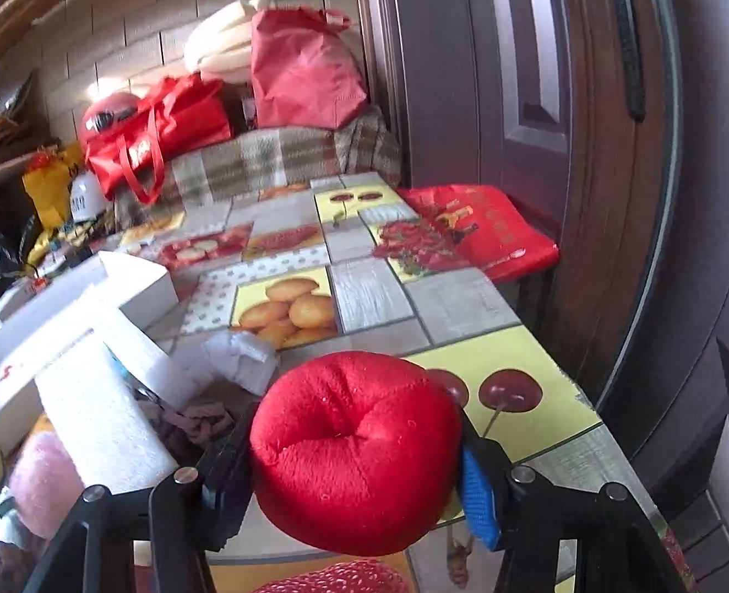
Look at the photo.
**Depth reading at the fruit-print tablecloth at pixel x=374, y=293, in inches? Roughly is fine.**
12 inches

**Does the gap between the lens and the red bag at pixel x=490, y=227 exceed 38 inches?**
Nope

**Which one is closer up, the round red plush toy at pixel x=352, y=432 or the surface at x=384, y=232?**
The round red plush toy at pixel x=352, y=432

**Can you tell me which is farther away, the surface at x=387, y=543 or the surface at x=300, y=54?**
The surface at x=300, y=54

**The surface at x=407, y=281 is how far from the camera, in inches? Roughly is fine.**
12 inches

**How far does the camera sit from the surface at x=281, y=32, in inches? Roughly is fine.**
23 inches

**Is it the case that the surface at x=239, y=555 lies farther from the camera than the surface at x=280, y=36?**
Nope

